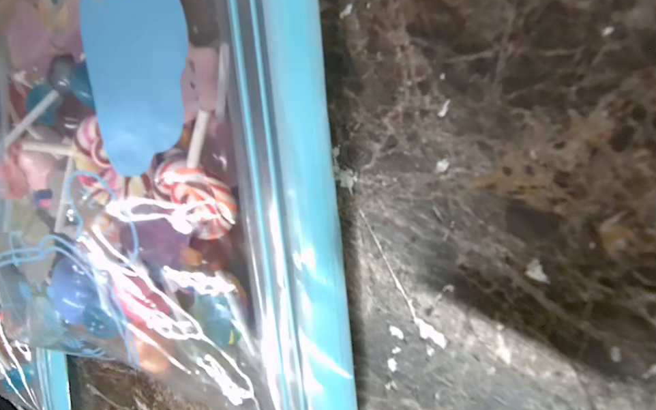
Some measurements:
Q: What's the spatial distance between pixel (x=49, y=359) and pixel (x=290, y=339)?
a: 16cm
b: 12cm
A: a: 16cm
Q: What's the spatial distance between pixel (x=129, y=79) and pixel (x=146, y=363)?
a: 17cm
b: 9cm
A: b: 9cm
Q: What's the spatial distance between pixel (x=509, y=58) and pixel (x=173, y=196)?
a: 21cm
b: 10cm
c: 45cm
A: b: 10cm
